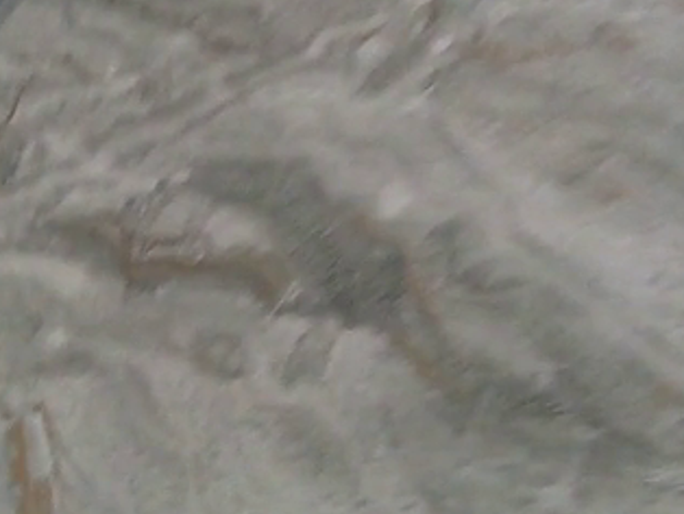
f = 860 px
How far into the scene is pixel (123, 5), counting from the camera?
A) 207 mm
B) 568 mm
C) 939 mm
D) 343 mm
D)
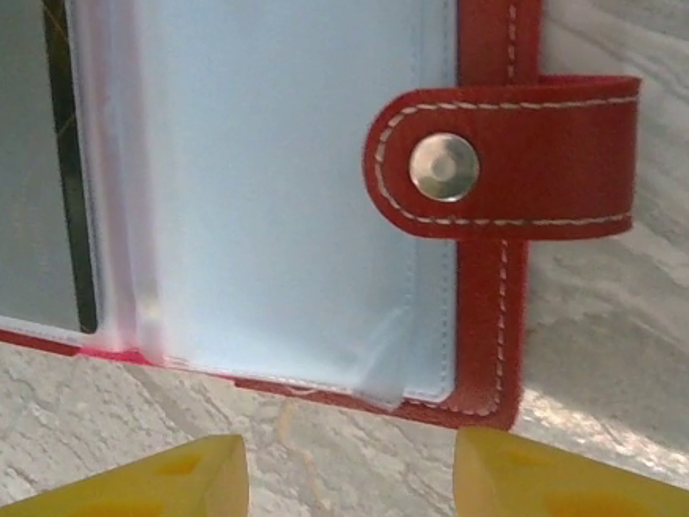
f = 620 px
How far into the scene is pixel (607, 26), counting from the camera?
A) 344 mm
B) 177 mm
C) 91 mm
C)
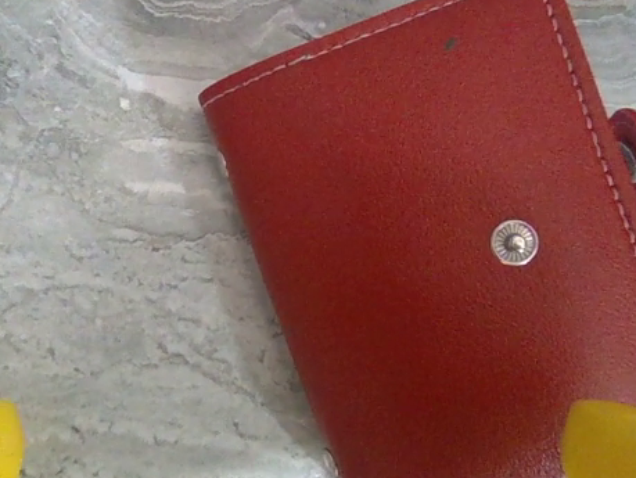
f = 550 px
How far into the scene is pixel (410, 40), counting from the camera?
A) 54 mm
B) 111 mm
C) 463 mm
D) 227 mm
B)
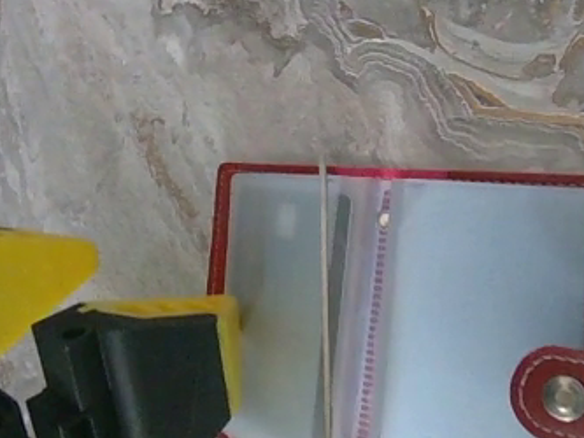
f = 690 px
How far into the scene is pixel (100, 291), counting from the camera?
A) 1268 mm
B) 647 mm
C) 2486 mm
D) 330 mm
D)
